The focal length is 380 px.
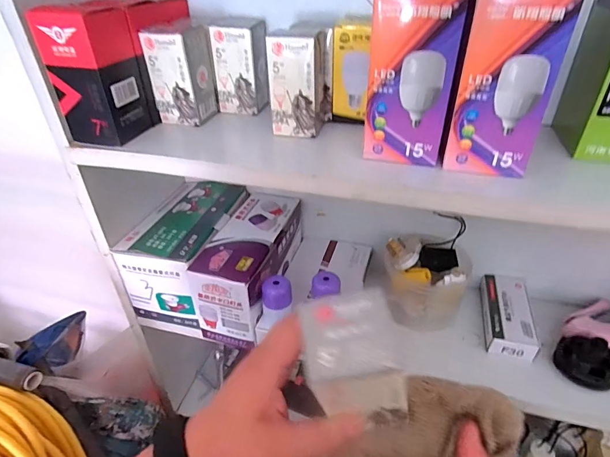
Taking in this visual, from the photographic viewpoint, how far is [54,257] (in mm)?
1299

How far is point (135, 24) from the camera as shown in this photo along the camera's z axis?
1.311ft

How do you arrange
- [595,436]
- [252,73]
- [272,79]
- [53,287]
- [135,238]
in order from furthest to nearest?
[53,287], [595,436], [135,238], [252,73], [272,79]

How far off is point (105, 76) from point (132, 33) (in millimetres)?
61

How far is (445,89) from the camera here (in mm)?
322

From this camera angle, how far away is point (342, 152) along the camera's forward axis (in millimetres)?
464

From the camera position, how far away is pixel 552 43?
283 mm

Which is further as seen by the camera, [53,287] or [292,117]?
[53,287]

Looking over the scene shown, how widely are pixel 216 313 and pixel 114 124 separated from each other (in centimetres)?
25.1

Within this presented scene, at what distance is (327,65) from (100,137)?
0.840 feet

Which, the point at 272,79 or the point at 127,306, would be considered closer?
the point at 272,79

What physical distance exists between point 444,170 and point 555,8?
14.4 cm

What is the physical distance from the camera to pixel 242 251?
1.620 feet

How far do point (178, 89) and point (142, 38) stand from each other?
0.191 feet

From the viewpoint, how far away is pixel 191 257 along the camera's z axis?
0.49 metres

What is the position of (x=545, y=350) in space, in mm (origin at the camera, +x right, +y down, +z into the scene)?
(319, 162, 502)

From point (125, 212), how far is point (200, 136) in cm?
15.1

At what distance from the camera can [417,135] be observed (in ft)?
1.16

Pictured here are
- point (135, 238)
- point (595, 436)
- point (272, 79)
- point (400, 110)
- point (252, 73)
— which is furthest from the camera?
point (595, 436)

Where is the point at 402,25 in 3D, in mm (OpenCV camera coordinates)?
(77, -161, 302)

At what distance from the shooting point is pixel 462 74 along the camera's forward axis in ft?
1.02

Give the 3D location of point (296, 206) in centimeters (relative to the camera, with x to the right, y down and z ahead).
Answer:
(-1.2, -3.4, 58.2)

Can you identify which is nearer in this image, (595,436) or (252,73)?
(252,73)
